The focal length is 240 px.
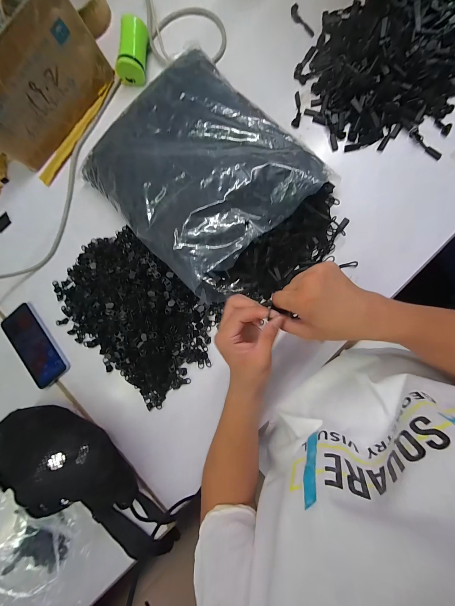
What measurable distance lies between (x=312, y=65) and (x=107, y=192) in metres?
0.406

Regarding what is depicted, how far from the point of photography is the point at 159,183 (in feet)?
1.148

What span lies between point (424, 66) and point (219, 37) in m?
0.339

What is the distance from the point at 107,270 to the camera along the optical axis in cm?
41.8

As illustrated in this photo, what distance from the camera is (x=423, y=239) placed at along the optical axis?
1.180 feet

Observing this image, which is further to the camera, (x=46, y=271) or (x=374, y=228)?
(x=46, y=271)

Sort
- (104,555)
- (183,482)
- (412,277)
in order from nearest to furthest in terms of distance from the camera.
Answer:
(412,277), (183,482), (104,555)

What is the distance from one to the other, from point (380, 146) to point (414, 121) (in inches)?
2.20

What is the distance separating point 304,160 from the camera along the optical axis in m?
0.339

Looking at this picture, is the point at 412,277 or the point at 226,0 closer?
the point at 412,277

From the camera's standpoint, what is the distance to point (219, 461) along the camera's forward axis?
339 millimetres

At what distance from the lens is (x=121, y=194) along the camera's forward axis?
37.8cm

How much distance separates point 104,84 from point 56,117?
112 millimetres

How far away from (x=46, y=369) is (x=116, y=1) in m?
0.762

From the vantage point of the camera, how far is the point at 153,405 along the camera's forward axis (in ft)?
1.366

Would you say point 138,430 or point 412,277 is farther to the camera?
point 138,430

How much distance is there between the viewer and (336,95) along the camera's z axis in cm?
37.3

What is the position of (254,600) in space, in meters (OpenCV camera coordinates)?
(0.023, 0.258, 0.206)

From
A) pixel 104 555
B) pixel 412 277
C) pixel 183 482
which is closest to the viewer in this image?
pixel 412 277

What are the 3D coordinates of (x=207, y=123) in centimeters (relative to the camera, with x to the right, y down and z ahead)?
(-3.1, -27.3, 35.9)

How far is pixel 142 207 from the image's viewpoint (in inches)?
14.28

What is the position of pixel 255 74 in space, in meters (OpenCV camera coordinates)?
(0.050, -0.401, 0.415)

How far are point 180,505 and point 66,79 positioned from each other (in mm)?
754
